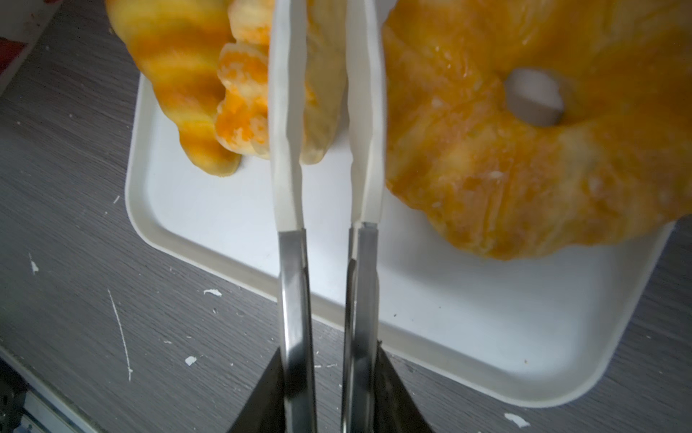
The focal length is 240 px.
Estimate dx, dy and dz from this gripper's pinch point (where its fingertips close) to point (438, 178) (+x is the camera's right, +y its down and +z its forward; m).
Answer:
(0.049, -0.067, 0.012)

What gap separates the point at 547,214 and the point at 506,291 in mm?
57

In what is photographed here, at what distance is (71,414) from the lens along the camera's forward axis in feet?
0.780

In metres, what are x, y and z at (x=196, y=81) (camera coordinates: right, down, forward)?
(-0.073, -0.071, 0.133)

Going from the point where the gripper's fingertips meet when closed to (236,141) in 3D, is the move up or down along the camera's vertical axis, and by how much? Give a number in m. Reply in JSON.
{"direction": "up", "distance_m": 0.084}

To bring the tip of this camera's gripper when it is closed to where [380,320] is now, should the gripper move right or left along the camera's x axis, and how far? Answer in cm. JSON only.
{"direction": "right", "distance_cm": 3.3}

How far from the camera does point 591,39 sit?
92 millimetres

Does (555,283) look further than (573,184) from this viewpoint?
Yes

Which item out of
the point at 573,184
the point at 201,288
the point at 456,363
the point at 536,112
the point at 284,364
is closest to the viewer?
the point at 284,364

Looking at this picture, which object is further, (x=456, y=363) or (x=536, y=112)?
(x=456, y=363)

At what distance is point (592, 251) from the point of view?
12.3cm

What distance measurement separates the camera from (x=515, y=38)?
3.85 inches

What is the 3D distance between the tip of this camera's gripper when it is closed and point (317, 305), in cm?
6.9

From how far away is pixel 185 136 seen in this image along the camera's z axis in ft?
0.482

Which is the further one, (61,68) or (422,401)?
(61,68)

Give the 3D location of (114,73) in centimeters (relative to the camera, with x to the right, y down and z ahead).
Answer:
(-17.3, -10.9, 19.3)

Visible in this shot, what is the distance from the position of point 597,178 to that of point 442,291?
83 mm

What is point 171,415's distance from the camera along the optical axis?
207 mm

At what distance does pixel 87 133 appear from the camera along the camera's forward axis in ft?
0.675

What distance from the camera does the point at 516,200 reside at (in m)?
0.098

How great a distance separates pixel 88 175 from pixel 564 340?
0.358m

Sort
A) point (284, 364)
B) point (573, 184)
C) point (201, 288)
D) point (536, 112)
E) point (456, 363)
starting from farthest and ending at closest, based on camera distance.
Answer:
point (201, 288), point (456, 363), point (536, 112), point (573, 184), point (284, 364)

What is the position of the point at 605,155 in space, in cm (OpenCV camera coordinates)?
(10.1, -2.2, 8.9)

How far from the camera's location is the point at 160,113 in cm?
18.2

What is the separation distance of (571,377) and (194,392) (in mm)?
256

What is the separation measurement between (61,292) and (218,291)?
17.8cm

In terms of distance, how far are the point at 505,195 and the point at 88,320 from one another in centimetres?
33.6
